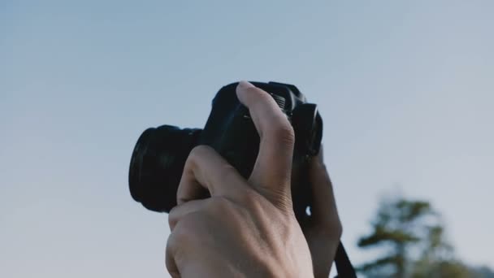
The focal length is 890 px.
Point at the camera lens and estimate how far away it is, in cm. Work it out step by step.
Position in the image: (160, 165)
Endpoints: (144, 206), (175, 127)
Size in pixels = √((175 - 144)² + (206 - 127)²) = 85 px
Actual size ≈ 6.3 cm
Depth = focal length · actual size / size in pixels = 890 · 6.3 / 85 = 66.0 cm
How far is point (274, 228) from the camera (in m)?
0.494
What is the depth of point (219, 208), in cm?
48.9
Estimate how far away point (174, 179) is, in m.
0.652
